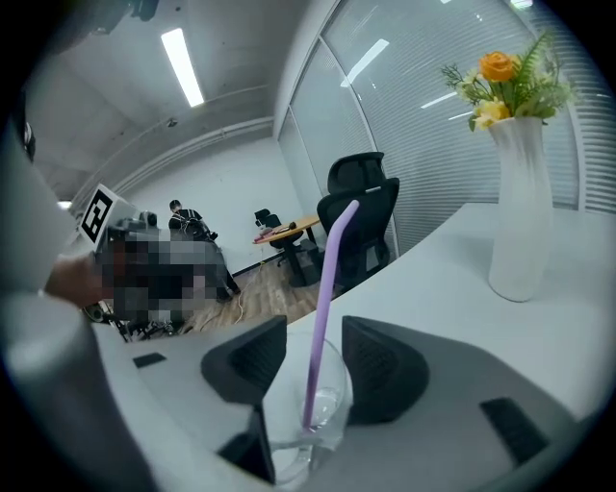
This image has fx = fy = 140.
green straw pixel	No green straw visible.
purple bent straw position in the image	x=325, y=298
